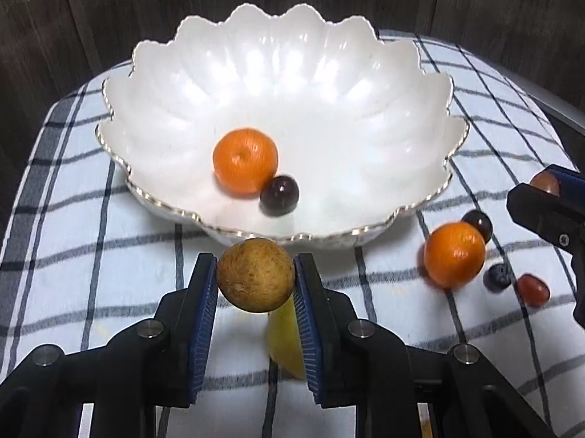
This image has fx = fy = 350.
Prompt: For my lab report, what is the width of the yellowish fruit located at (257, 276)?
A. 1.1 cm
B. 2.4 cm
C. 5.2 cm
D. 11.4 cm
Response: B

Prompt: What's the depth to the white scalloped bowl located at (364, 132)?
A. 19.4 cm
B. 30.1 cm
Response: B

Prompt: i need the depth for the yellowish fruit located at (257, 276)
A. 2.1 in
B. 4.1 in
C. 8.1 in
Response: B

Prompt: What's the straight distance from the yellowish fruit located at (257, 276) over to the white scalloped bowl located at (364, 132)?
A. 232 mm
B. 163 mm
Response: A

